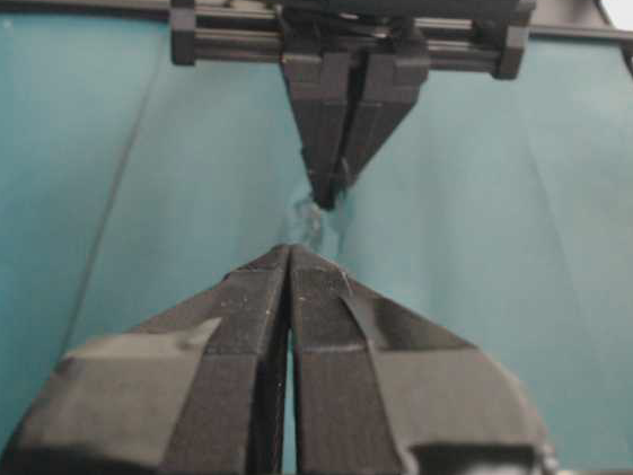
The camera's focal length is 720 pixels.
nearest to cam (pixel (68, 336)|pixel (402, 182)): pixel (68, 336)
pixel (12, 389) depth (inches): 16.0
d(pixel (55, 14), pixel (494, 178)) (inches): 18.3
